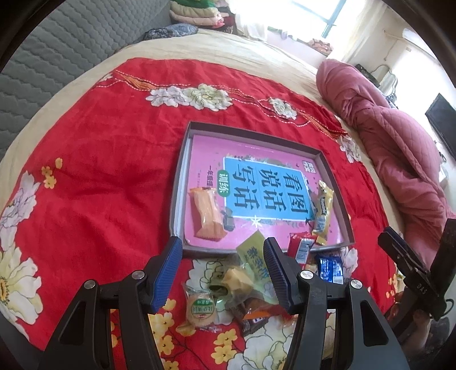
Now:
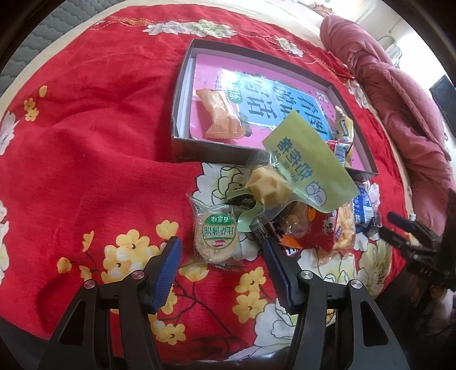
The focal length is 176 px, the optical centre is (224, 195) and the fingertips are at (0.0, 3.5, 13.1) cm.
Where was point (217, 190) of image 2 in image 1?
[204, 277]
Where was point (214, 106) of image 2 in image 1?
[203, 210]
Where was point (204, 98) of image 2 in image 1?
[196, 199]
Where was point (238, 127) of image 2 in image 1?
[221, 229]
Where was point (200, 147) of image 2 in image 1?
[190, 251]
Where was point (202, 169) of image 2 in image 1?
[193, 264]
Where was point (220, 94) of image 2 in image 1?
[209, 196]
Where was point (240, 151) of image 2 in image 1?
[220, 253]
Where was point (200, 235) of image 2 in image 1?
[189, 310]
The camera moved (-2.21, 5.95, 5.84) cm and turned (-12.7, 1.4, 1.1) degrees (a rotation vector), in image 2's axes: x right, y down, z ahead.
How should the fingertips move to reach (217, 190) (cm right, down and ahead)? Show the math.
Match in image 1: (204, 277)
Lens distortion: too large to triangulate
Estimated depth ~ 15.1 cm
Right of the camera = (x - centre x) * depth / focal length = (217 - 224) * 15.1 / 176 = -0.6 cm
Down from the camera = (y - centre y) * depth / focal length = (190 - 195) * 15.1 / 176 = -0.4 cm
Offset = (right, down, depth) - fingertips = (-0.6, -0.4, 15.1) - (0.0, 3.5, 13.1) = (-0.6, -3.9, 2.0) cm
Between the fingers? no
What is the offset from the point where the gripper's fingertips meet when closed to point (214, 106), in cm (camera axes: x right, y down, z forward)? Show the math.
Match in image 1: (203, 210)
Lens distortion: too large to triangulate
Estimated depth ~ 15.9 cm
Right of the camera ~ -1.0 cm
Down from the camera ~ -8.8 cm
Offset = (right, down, depth) - fingertips = (-1.0, -8.8, 15.9) - (0.0, 3.5, 13.1) = (-1.0, -12.3, 2.8) cm
Between the fingers? no
